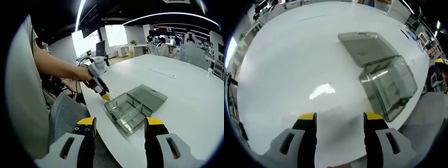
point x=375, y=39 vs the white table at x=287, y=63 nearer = white table at x=287, y=63
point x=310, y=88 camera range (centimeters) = 15
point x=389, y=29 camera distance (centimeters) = 31
